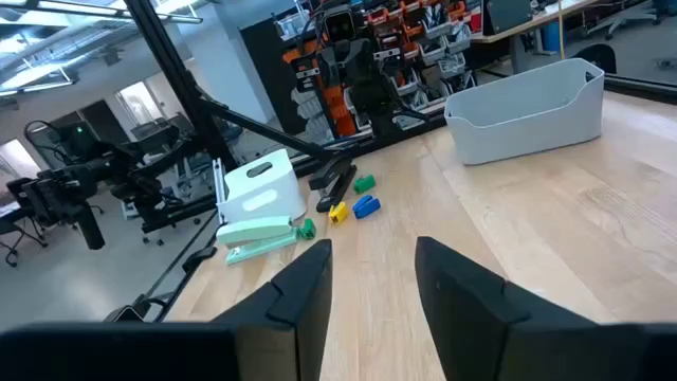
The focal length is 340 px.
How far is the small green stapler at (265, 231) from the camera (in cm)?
50.0
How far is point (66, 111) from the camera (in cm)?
430.9
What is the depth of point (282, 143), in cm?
73.8
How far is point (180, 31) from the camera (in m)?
4.50
